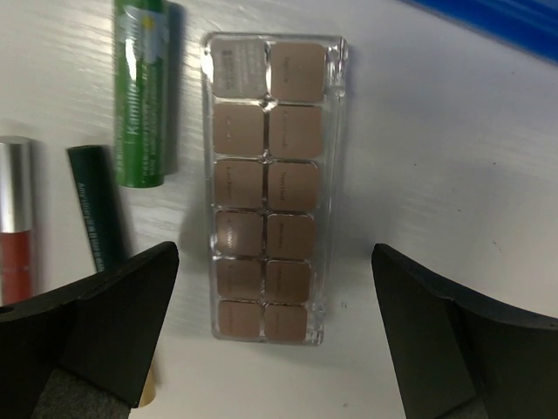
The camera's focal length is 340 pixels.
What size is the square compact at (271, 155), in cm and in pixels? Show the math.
Real span ~ 12.8 cm
Opposite edges: (266, 342), (275, 35)
Span in the image = sqrt((275 - 266)**2 + (342 - 35)**2) = 307 px
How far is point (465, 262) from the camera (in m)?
0.150
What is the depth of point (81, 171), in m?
0.137
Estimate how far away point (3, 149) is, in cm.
13.5
